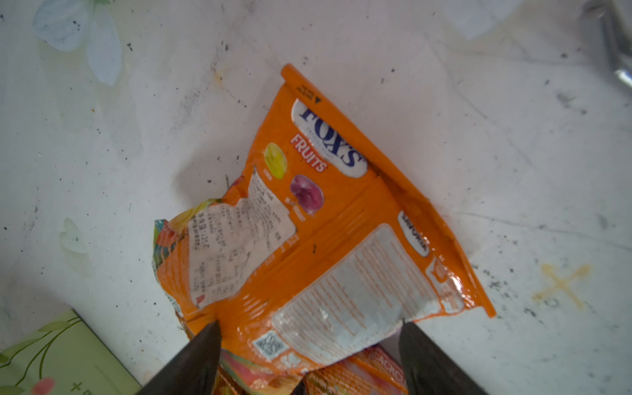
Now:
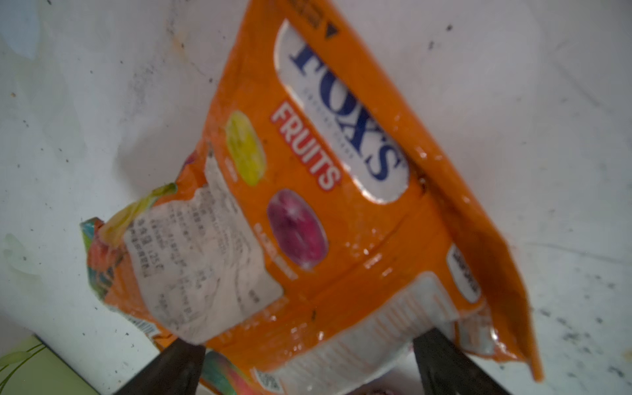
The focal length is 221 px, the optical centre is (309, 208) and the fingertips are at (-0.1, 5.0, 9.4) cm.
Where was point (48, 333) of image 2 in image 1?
[85, 307]
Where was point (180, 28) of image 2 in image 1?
[220, 67]
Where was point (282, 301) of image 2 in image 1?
[294, 238]
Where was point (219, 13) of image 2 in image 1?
[247, 59]
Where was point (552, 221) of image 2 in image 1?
[470, 196]
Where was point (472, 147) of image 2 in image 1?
[412, 145]
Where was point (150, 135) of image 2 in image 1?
[193, 138]
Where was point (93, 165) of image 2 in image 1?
[146, 161]
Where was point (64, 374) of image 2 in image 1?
[95, 344]
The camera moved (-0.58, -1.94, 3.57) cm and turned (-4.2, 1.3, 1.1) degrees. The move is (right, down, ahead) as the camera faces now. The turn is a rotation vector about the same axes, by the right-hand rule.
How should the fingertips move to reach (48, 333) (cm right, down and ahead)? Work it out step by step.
Same point in image 1: (85, 307)
Lens distortion: small
Without the rotation = (85, 307) rotated by (4.2, -1.3, -1.1) degrees = (83, 294)
Shift in y = 294 − 333 = -39 px
Pixels from centre = 294 − 208 = 86 px
Depth = (focal length × move down − pixels from centre × move ahead) / shift = (221 × (-1.94) − 86 × 3.57) / (-39) = (-428.74 − 307.02) / (-39) = -735.76 / (-39) = 18.9 cm
Right of the camera ≈ -22.4 cm
Down from the camera ≈ 9.9 cm
From the fingertips = (right, down, depth) − fingertips = (-22.4, 9.9, 18.9) − (-0.1, 5.0, 9.4) = (-22.3, 4.9, 9.5) cm
If I closed now, would that point be between the fingertips? no
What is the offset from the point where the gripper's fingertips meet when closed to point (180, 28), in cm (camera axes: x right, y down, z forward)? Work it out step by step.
Same point in image 1: (220, 67)
Lens distortion: small
Without the rotation = (220, 67) rotated by (4.2, -1.3, -1.1) degrees = (206, 43)
Shift in x = 206 − 180 = 26 px
Pixels from centre = 206 − 309 = -103 px
Depth = (focal length × move right − pixels from centre × move ahead) / shift = (221 × (-0.58) − (-103) × 3.57) / 26 = (-128.18 − (-367.71)) / 26 = 239.53 / 26 = 9.2 cm
Right of the camera ≈ -5.4 cm
Down from the camera ≈ -7.1 cm
From the fingertips = (right, down, depth) − fingertips = (-5.4, -7.1, 9.2) − (-0.1, 5.0, 9.4) = (-5.3, -12.1, -0.2) cm
If I closed now, would that point be between the fingertips? no
